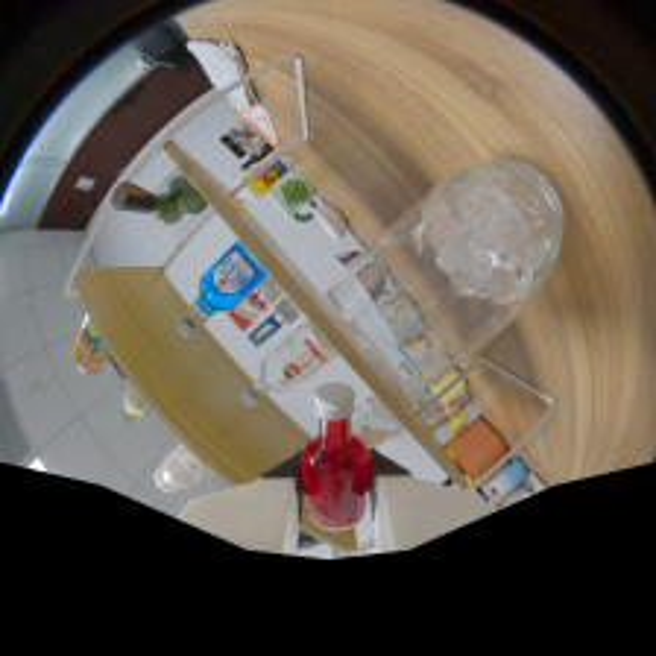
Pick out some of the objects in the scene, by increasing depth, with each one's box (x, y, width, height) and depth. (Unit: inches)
clear glass of ice: [413, 161, 149, 144]; 3.0 in
clear glass jar: [328, 161, 237, 234]; 3.2 in
blue bottle: [176, 240, 90, 97]; 7.1 in
clear glass bottle: [240, 322, 97, 85]; 7.7 in
clear glass bottle: [155, 445, 59, 47]; 8.7 in
light blue can: [489, 460, 41, 38]; 18.5 in
green plant: [281, 179, 29, 26]; 21.7 in
brown box: [448, 416, 62, 64]; 23.8 in

